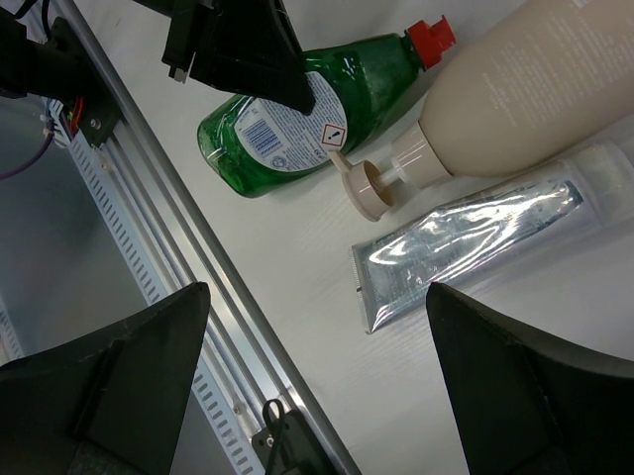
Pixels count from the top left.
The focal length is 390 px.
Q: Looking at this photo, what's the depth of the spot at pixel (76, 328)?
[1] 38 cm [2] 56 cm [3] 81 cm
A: [2]
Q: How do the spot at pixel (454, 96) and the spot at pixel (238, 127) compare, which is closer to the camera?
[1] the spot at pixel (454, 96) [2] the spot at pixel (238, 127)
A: [1]
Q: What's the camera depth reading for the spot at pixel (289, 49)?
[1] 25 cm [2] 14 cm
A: [1]
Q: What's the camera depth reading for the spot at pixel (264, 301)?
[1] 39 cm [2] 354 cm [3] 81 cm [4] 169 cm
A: [1]
